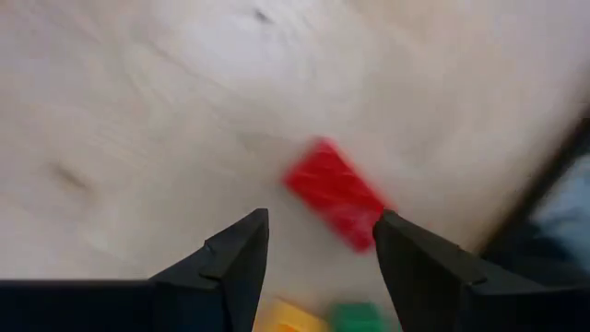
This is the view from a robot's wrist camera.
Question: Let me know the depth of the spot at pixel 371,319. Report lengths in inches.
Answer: approx. 6.8 in

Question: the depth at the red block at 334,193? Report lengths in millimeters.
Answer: approx. 168 mm

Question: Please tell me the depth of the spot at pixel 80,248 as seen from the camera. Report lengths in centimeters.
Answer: approx. 16.3 cm

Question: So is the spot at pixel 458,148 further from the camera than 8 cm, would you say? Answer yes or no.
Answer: yes

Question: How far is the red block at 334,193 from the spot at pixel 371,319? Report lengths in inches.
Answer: approx. 3.1 in

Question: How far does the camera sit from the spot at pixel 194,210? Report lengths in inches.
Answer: approx. 6.6 in

